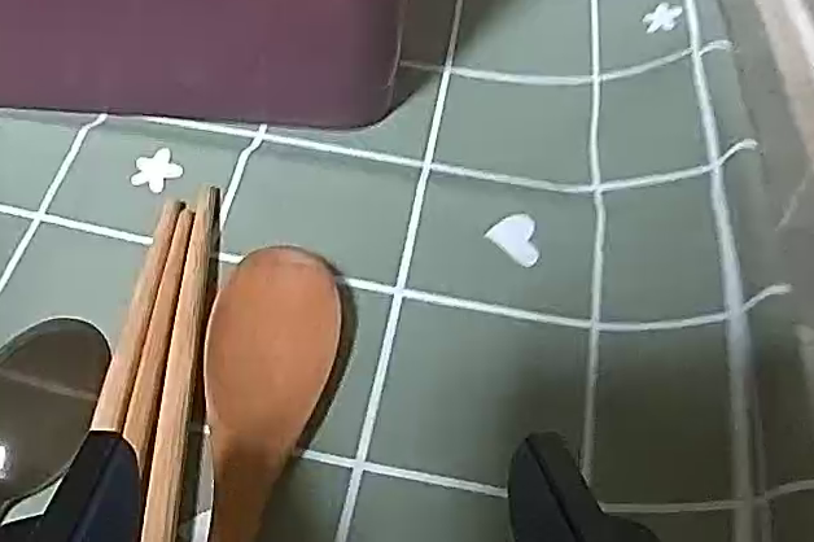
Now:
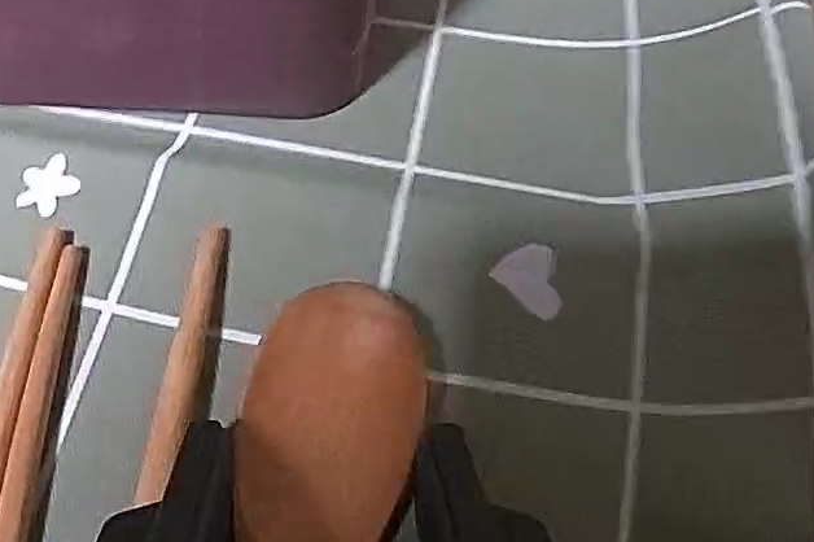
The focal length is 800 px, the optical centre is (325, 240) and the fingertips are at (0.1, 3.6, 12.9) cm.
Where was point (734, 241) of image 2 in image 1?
[667, 212]
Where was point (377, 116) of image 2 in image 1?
[403, 129]
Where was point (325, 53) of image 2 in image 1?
[366, 87]
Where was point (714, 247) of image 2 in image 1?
[653, 216]
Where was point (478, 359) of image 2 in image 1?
[478, 291]
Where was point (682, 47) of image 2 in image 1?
[633, 80]
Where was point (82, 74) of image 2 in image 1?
[173, 94]
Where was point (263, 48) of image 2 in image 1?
[318, 82]
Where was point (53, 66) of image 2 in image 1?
[150, 88]
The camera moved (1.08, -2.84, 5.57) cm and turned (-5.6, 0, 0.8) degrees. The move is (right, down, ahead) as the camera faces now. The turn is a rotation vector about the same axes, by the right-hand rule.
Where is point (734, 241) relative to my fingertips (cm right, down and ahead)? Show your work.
Same point in image 1: (667, 212)
Lens distortion: significant, but it mostly cancels in the depth
Corrected for the turn = (667, 212) rotated by (5.6, 0, -0.8) degrees = (669, 128)
Parallax in y = 128 − 241 = -113 px
Pixels from centre = 128 − 240 = -112 px
Depth = (focal length × move down − pixels from centre × move ahead) ÷ parallax = (800 × (-2.84) − (-112) × 5.57) ÷ (-113) = (-2272 − (-623.84)) ÷ (-113) = -1648.16 ÷ (-113) = 14.6 cm
Right of the camera ≈ 8.2 cm
Down from the camera ≈ 0.0 cm
From the fingertips = (right, down, depth) − fingertips = (8.2, 0.0, 14.6) − (0.1, 3.6, 12.9) = (8.1, -3.6, 1.7) cm
Between the fingers? no
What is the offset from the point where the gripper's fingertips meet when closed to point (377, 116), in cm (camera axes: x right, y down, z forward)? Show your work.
Same point in image 1: (403, 129)
Lens distortion: small
Corrected for the turn = (403, 129) rotated by (5.6, 0, -0.8) degrees = (402, 47)
Parallax in y = 47 − 116 = -69 px
Pixels from centre = 47 − 240 = -193 px
Depth = (focal length × move down − pixels from centre × move ahead) ÷ parallax = (800 × (-2.84) − (-193) × 5.57) ÷ (-69) = (-2272 − (-1075.01)) ÷ (-69) = -1196.99 ÷ (-69) = 17.3 cm
Right of the camera = (x − centre x) × depth ÷ focal length = (377 − 325) × 17.3 ÷ 800 = 1.1 cm
Down from the camera = (y − centre y) × depth ÷ focal length = (116 − 240) × 17.3 ÷ 800 = -2.7 cm
From the fingertips = (right, down, depth) − fingertips = (1.1, -2.7, 17.3) − (0.1, 3.6, 12.9) = (1.0, -6.3, 4.4) cm
Between the fingers? no
